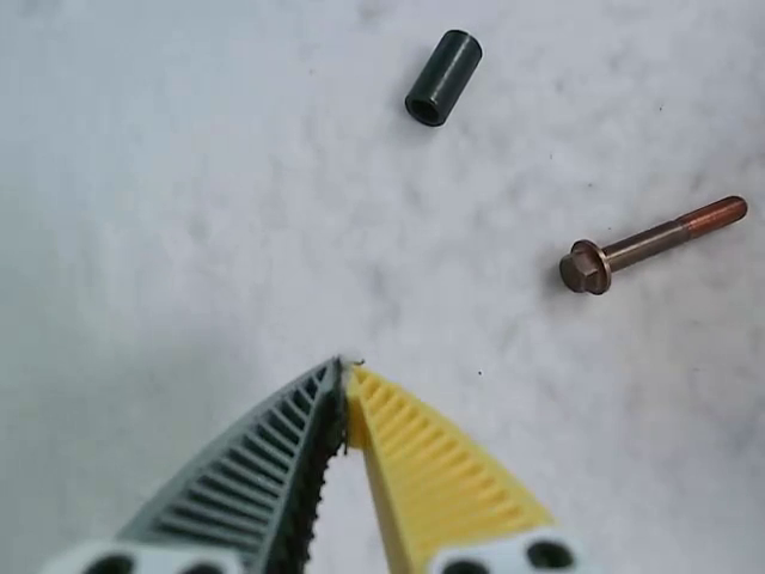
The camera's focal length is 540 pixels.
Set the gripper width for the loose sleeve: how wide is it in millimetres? 16
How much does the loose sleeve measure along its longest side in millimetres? 35
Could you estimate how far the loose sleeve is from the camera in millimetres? 190
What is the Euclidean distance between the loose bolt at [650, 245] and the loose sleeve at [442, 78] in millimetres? 90
